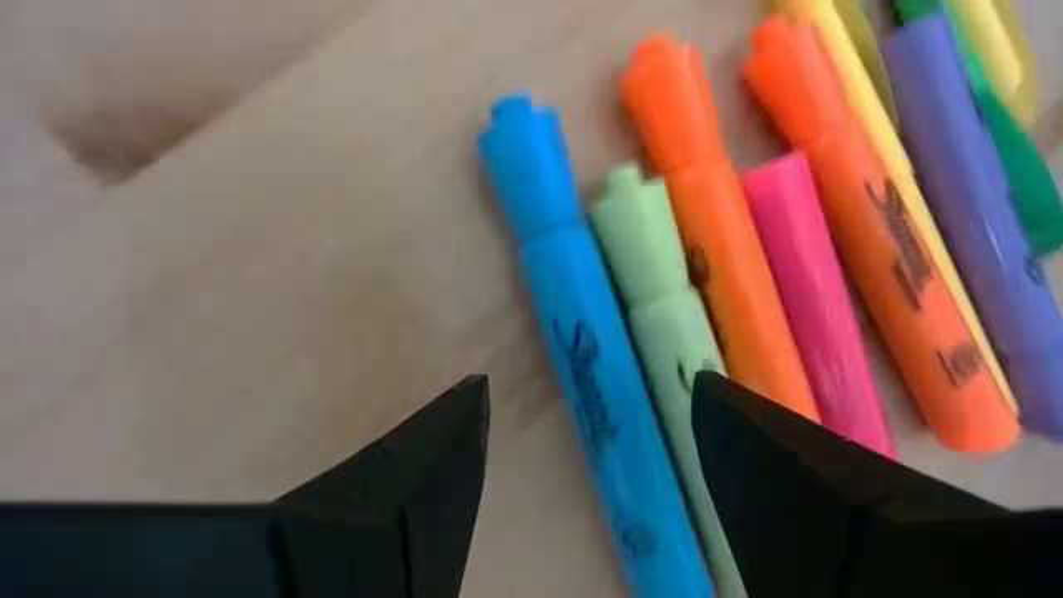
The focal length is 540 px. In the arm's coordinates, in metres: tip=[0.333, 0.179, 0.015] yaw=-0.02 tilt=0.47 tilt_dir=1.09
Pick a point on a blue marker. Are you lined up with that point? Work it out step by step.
Blue marker: at (580, 359)
Spot straight below the gripper: (566, 386)
Offset right in the image: about 0.003 m
Offset up in the image: about 0.006 m
Image right, in the arm's axes = (cos(yaw), sin(yaw)) = (cos(-0.02), sin(-0.02)) = (1.000, -0.020)
Image up, in the arm's axes = (-sin(yaw), cos(yaw)) = (0.020, 1.000)
Move = offset right * image right + offset up * image up = 0.003 * (1.000, -0.020) + 0.006 * (0.020, 1.000) = (0.003, 0.006) m
Target = tip + move = (0.333, 0.179) + (0.003, 0.006) = (0.336, 0.185) m
Distance to move = sqrt(0.003^2 + 0.006^2) = 0.007 m
Lined up (within 0.02 m)? 0.007 < 0.02, so yes
